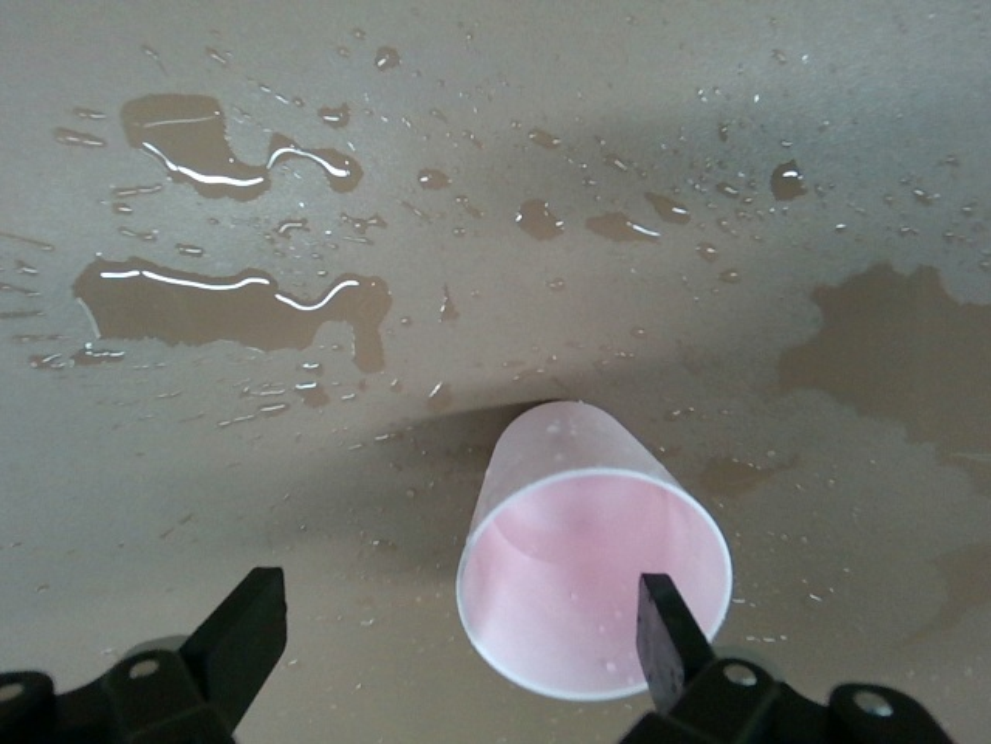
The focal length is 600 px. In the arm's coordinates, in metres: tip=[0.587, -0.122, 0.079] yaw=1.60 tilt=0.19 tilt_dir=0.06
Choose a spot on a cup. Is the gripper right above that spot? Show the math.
Cup: at (528, 600)
Where the gripper would land: (464, 588)
Offset right in the picture ≈ 0.019 m
Offset up in the picture ≈ -0.027 m
Picture right, in the arm's axes = (cos(yaw), sin(yaw)) = (cos(1.60), sin(1.60)) = (-0.029, 1.000)
Picture up, in the arm's axes = (-sin(yaw), cos(yaw)) = (-1.000, -0.029)
Move = offset right · picture right + offset up · picture up = 0.019 · (-0.029, 1.000) + (-0.027) · (-1.000, -0.029) = (0.026, 0.020) m
Target = tip + move = (0.587, -0.122) + (0.026, 0.020) = (0.613, -0.102) m
Distance to move = √(0.026² + 0.020²) = 0.033 m
Lined up (within 0.02 m)? 0.033 ≥ 0.02, so no
